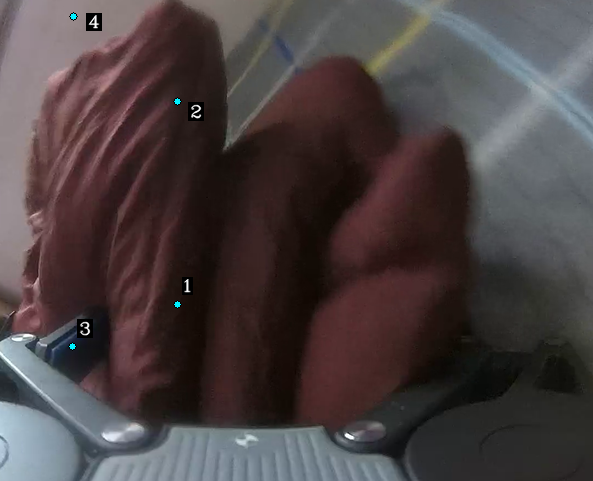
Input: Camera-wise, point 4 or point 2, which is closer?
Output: Point 2
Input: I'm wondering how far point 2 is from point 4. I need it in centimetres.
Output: ~53.1 centimeters
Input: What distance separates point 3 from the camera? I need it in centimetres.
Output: ~9.8 centimeters
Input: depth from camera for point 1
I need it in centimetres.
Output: ~10.4 centimeters
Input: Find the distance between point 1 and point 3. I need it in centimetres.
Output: ~3.3 centimeters
